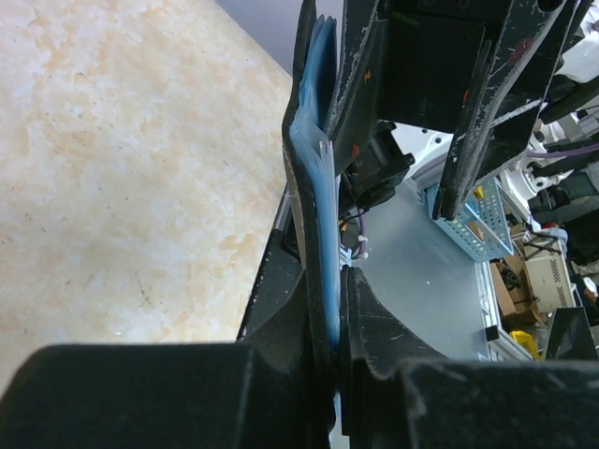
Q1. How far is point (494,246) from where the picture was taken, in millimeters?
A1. Roughly 837 millimeters.

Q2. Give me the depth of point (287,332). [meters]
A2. About 0.091 meters from the camera.

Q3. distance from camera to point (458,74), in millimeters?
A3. 178 millimeters from the camera.

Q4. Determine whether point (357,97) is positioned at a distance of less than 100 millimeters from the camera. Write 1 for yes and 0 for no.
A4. 0

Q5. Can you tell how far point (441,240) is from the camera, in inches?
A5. Around 32.2 inches.

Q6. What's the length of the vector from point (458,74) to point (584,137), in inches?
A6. It comes to 35.0 inches.

